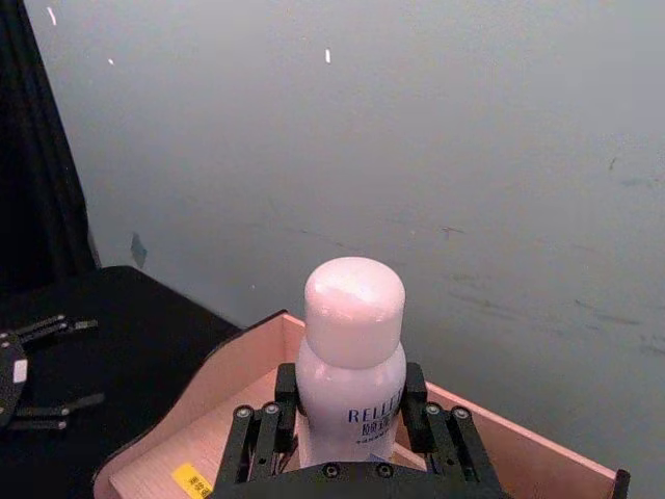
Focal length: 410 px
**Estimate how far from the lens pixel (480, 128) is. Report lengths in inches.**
12.0 inches

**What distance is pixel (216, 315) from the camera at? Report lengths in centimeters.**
65.3 centimeters

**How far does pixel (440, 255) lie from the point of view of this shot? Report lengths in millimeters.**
364 millimeters

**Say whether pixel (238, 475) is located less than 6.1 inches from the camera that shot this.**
yes

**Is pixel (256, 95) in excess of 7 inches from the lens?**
yes

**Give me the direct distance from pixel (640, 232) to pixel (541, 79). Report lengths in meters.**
0.119 meters

